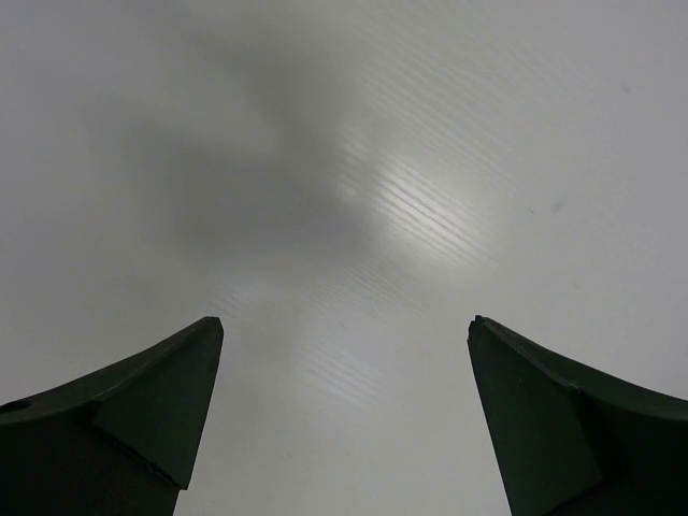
Looking through the camera, the surface at <174, 300> is about 25.7 cm away.
Looking through the camera, the surface at <237, 478> is about 30.5 cm away.
Looking through the camera, the surface at <348, 491> is about 31.9 cm away.
Looking through the camera, the surface at <503, 139> is about 24.5 cm away.
Looking through the camera, the surface at <515, 251> is about 26.9 cm away.
Looking through the camera, the surface at <335, 178> is about 24.4 cm away.
From the look of it, the surface at <234, 227> is 24.7 cm from the camera.
